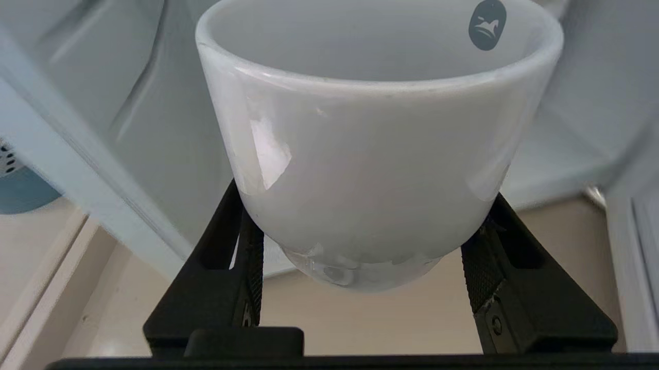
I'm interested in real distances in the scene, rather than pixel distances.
[request] Compute the norm of the vector from the point at (257, 176) to the point at (125, 222). No need to be exact.
[reply] about 0.16 meters
[request] What's the range from the camera to the point at (569, 200)? No need to be exact.
[reply] about 0.30 meters
[request] Along the viewing direction, how far away is the point at (210, 303)? No need to be exact.
[reply] about 0.07 meters
[request] what depth is the point at (125, 222) at
No need to be exact.
[reply] about 0.19 meters
[request] Determine the additional camera distance of the point at (566, 132) over the point at (494, 308). No need to be exact.
[reply] about 0.20 meters
[request] Is the point at (639, 69) more in the foreground than the point at (257, 176)? Return a boolean.
[reply] false
[request] What is the true 3D distance from the point at (569, 200) to the point at (210, 303)? No need to be exact.
[reply] about 0.34 meters
